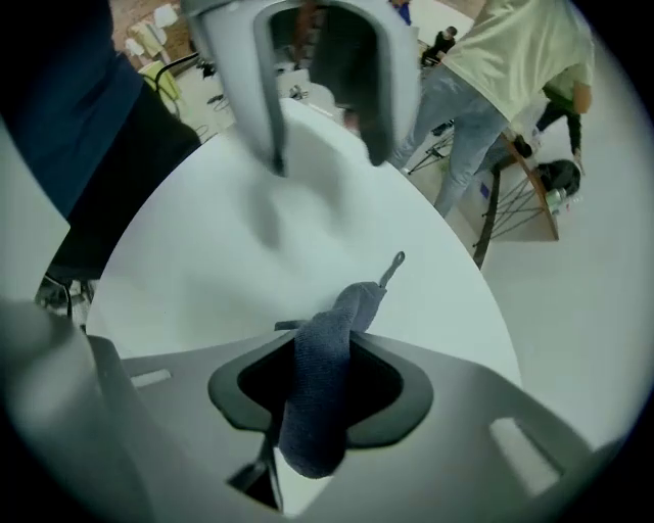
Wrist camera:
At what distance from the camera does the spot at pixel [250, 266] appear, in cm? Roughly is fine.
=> 15 cm
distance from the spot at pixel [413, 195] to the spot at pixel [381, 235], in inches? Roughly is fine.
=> 3 in
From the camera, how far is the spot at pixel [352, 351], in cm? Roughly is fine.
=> 9 cm
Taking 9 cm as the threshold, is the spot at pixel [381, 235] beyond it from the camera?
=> yes
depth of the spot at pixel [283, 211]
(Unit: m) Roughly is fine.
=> 0.16 m
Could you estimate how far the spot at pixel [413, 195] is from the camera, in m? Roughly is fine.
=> 0.17 m
